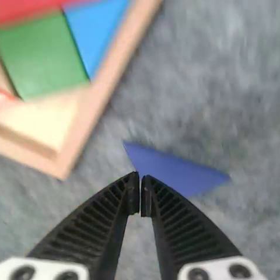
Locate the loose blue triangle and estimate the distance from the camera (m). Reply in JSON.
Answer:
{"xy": [178, 172], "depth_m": 0.156}

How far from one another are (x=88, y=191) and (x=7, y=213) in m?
0.057

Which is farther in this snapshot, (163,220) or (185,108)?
(185,108)

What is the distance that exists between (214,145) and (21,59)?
11.3 centimetres

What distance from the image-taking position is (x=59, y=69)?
132 millimetres

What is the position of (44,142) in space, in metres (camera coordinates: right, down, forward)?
(-0.054, 0.001, 0.155)

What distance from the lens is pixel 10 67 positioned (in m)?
0.132

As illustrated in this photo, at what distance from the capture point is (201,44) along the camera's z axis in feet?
0.448

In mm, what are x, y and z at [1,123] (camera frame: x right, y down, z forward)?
(-77, -9, 152)

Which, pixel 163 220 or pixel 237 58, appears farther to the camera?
pixel 237 58

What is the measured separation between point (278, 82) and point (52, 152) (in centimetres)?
13.1

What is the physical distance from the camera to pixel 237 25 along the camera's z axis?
0.434ft

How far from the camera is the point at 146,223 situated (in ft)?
0.581

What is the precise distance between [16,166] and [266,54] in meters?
0.157

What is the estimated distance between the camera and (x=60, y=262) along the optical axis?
0.079m

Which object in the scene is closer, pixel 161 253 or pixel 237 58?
pixel 161 253

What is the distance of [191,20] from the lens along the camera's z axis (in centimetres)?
13.3

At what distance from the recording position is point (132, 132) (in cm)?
15.5
